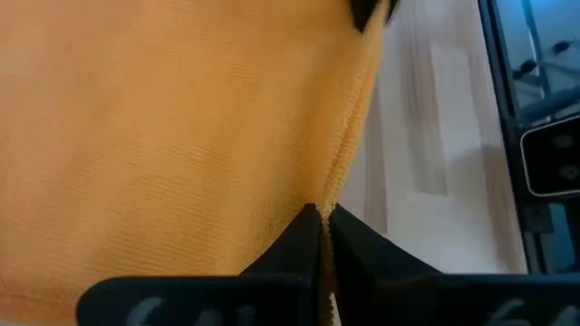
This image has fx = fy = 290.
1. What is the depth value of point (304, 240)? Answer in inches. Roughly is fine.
3 inches.
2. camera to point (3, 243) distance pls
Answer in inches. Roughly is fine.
4 inches.
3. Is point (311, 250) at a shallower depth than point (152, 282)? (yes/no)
No.
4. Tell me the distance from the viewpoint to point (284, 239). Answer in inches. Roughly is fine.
3 inches.
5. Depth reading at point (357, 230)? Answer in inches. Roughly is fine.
3 inches.
